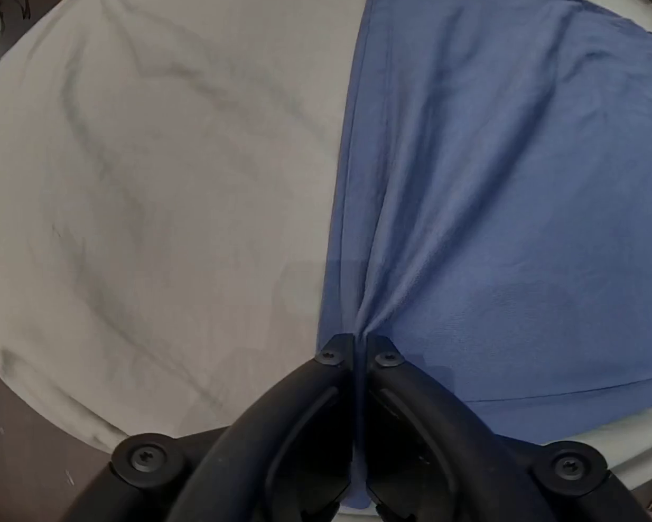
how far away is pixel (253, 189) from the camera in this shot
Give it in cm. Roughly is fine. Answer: about 15 cm
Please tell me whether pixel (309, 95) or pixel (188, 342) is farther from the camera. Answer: pixel (309, 95)
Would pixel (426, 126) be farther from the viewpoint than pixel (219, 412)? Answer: yes
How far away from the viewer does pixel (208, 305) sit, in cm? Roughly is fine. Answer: about 13 cm
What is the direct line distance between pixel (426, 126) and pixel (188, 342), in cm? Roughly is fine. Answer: about 18 cm
